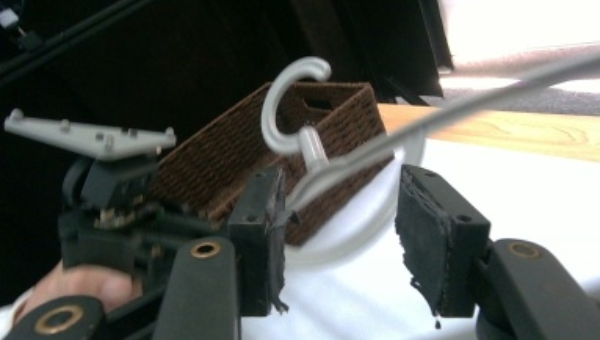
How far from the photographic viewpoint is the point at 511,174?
0.359m

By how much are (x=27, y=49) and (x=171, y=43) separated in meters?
0.400

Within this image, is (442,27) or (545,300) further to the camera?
(442,27)

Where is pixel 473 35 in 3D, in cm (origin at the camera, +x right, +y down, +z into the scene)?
(88.6, -68.7, 170.0)

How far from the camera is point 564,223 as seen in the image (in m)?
0.292

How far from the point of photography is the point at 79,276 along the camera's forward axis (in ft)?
0.711

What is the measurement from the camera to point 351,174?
17.36 inches

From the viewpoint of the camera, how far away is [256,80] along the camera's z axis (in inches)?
55.66

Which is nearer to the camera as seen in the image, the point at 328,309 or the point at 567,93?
the point at 328,309

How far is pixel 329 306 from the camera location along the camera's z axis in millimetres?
343

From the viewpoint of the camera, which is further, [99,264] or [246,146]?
[246,146]

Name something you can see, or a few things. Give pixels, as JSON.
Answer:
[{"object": "thin grey bar", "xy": [357, 162]}]

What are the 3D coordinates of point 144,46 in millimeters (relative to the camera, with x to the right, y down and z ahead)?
(-510, -407, 1139)

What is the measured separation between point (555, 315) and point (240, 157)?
1.980ft

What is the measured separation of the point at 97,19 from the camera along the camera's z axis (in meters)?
0.998

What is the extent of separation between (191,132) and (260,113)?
76.9 cm

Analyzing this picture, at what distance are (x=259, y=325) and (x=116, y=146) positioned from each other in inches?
9.84

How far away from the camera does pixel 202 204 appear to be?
615mm
